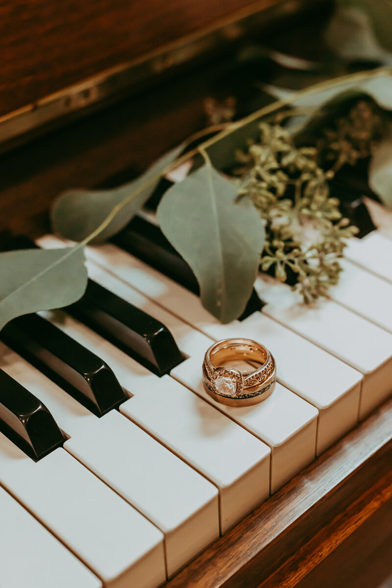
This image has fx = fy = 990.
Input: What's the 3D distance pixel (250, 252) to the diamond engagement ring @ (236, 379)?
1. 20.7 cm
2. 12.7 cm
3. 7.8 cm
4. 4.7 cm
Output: 4. 4.7 cm
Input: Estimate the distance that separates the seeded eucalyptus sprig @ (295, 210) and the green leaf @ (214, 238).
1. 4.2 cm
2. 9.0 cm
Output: 1. 4.2 cm
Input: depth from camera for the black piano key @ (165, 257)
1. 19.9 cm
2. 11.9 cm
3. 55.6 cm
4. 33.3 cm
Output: 4. 33.3 cm
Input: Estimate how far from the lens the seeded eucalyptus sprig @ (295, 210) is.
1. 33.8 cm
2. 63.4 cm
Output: 1. 33.8 cm
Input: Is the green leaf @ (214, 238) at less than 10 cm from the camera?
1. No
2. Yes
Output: 1. No
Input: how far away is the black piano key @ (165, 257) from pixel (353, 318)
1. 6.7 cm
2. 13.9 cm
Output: 1. 6.7 cm
